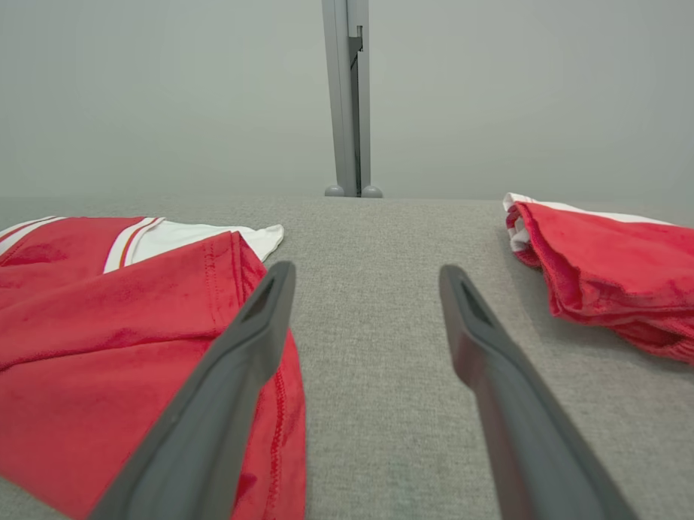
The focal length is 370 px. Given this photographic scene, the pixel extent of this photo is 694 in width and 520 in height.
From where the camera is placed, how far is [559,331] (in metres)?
0.212

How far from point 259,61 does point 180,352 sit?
0.543 m

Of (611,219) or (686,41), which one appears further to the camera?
(686,41)

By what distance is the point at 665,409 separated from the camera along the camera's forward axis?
16.9cm

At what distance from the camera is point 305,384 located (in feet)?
0.639

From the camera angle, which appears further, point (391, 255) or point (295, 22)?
point (295, 22)

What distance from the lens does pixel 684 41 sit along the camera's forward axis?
1.530 feet

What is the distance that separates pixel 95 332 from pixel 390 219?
0.238 metres

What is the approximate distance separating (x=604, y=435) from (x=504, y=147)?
0.536 m

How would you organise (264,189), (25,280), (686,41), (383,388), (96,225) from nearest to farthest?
(383,388)
(25,280)
(96,225)
(686,41)
(264,189)

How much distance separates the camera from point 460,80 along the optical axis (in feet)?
1.822

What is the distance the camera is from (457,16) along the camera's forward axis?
0.508 metres

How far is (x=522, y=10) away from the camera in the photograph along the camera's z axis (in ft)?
1.601

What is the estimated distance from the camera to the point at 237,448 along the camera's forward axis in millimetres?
71

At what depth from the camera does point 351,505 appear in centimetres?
14.9

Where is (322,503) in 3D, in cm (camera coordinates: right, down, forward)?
(-1.0, 9.9, 15.1)

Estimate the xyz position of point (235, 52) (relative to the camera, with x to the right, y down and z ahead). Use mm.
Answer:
(-178, -333, 590)

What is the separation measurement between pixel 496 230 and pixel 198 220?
0.276 metres

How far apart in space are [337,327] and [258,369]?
14.5 centimetres

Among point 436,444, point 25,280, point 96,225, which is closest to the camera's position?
point 436,444

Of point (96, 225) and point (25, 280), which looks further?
point (96, 225)

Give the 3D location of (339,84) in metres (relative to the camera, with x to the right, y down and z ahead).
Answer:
(-0.012, -0.286, 0.594)

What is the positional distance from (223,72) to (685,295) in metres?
0.664
